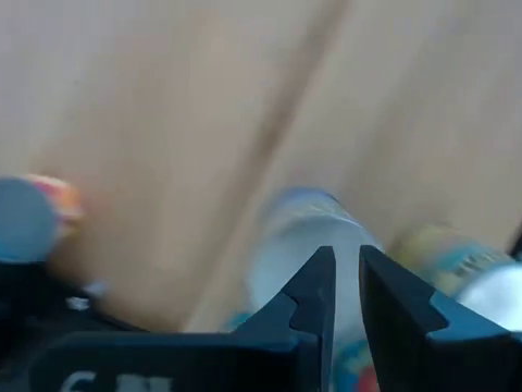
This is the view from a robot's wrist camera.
<question>Determine whether the blurred can at 306,242 is within 3.8 cm of the end-effector fingertips. Reply YES or NO.</question>
<answer>NO</answer>
